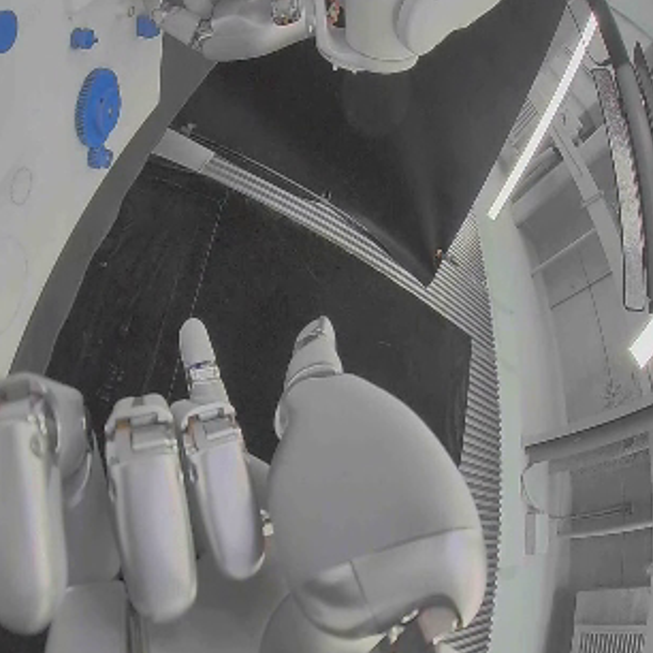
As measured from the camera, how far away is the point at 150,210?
729 mm

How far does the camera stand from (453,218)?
48.87 inches

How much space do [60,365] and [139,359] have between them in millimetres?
222

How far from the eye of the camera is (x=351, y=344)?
100.5 cm

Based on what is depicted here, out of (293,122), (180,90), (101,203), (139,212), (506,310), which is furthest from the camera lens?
(506,310)

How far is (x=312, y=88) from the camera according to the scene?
34.88 inches

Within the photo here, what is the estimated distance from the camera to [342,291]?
1035mm

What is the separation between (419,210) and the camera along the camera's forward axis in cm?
120.4

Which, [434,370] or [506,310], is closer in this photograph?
[434,370]

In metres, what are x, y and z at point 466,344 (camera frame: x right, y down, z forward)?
(0.715, 0.061, 1.395)

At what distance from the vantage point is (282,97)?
0.888 metres

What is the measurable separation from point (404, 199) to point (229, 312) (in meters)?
0.808

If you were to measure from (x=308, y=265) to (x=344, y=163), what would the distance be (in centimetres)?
36.5

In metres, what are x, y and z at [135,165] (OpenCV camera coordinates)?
(-0.262, -0.192, 0.332)

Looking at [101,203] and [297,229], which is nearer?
[101,203]

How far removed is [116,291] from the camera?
65.4 cm

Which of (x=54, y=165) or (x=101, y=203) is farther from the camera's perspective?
(x=101, y=203)

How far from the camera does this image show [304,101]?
35.75 inches

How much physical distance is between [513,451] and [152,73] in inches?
84.53

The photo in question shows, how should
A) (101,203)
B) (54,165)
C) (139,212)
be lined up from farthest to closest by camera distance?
1. (139,212)
2. (101,203)
3. (54,165)

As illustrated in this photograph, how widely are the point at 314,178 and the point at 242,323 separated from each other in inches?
21.62

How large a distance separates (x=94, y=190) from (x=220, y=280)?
1.934 ft

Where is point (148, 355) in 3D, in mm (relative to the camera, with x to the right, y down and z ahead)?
(-481, 55, 685)
